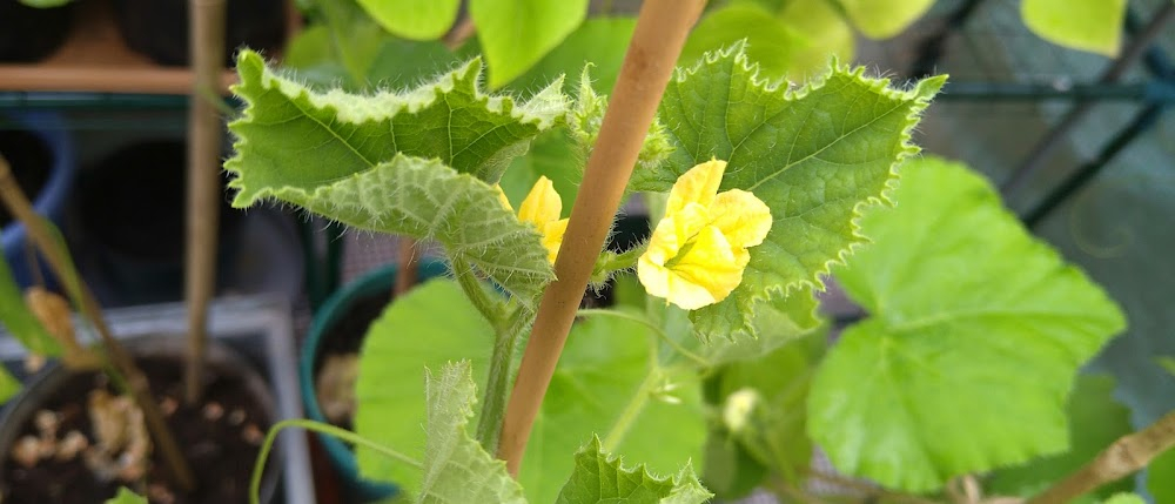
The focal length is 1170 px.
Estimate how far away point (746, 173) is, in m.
0.30
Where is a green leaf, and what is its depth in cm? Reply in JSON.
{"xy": [375, 128], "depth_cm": 27.1}
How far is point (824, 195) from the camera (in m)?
0.30
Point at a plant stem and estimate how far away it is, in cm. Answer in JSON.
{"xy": [501, 377], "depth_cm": 32.5}
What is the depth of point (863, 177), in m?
0.29
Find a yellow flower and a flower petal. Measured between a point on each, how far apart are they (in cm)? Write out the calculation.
Yellow flower: at (703, 240), depth ≈ 27.8 cm
Flower petal: at (711, 266), depth ≈ 27.8 cm
Gap across the image ≈ 0.6 cm
Depth gap = 27.8 - 27.8 = 0.0 cm
Distance = √(gap across the image² + depth gap²) = √(0.6² + 0.0²) = 0.6 cm
